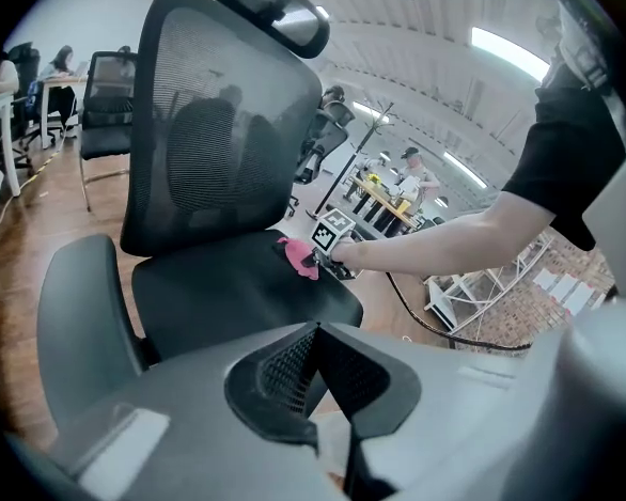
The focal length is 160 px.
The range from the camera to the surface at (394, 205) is 1.51 meters.
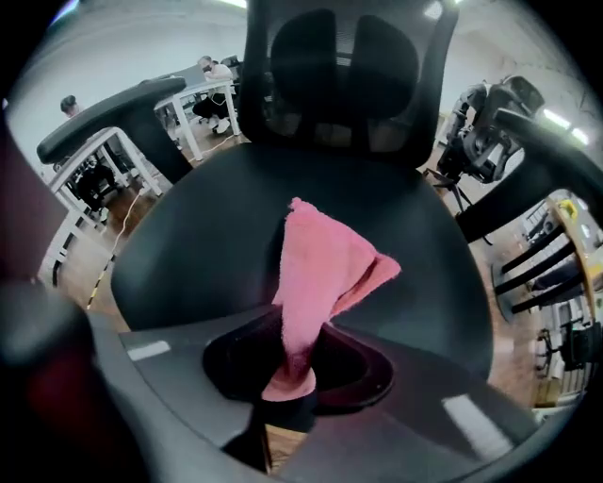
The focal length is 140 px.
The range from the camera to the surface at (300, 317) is 0.09 meters.
